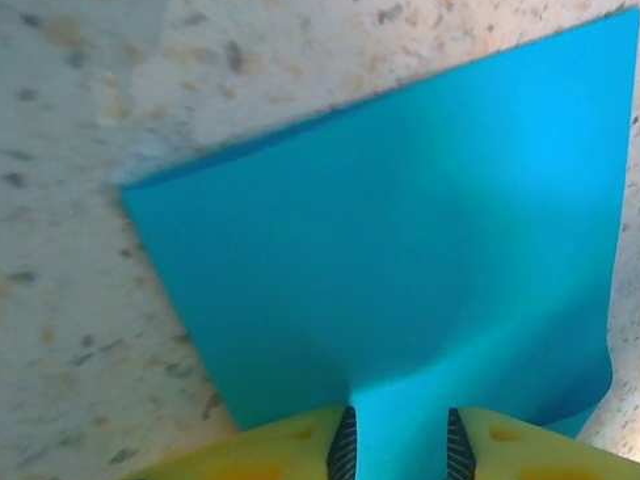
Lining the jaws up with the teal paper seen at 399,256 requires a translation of zero centimetres left and three centimetres up.
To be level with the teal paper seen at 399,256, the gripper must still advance one centimetre.
